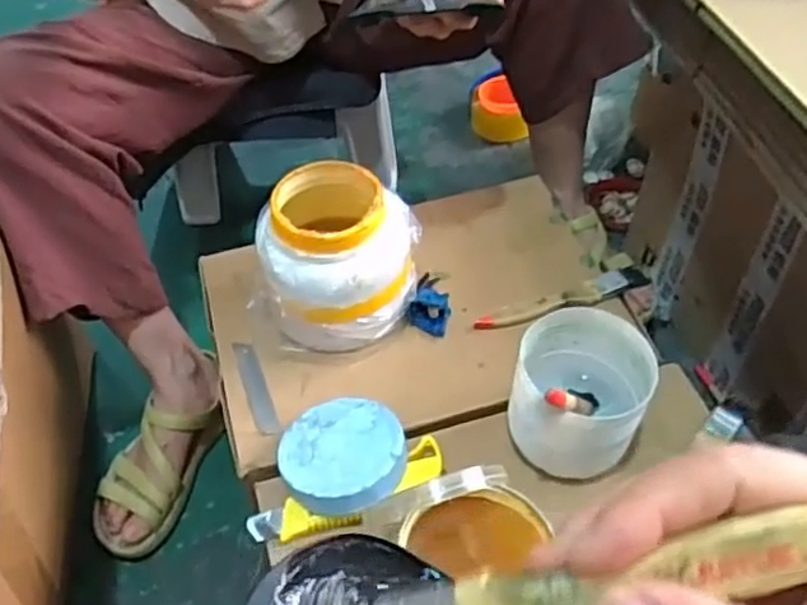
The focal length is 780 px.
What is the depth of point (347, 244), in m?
0.63
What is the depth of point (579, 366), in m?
0.53
